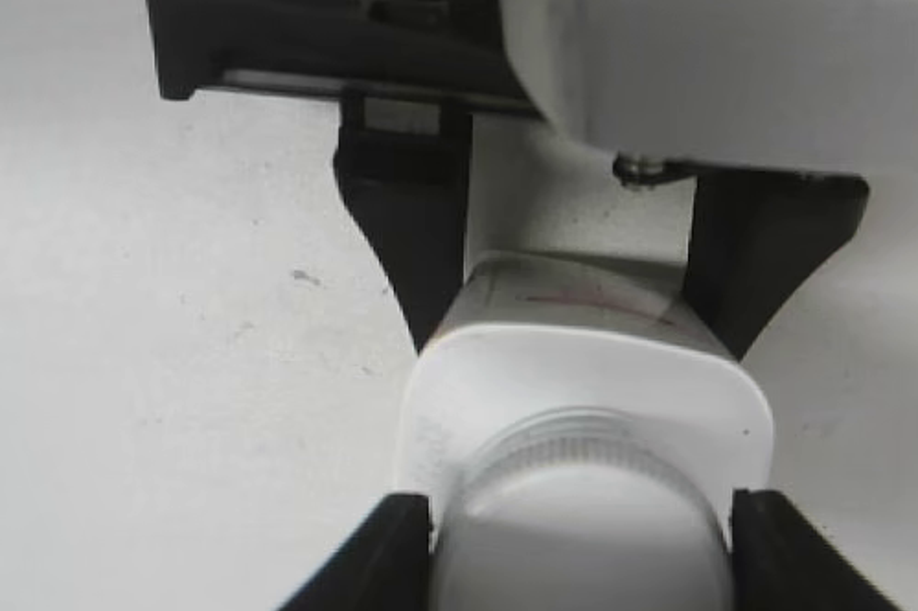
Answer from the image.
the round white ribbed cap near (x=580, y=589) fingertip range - 1.1 centimeters.
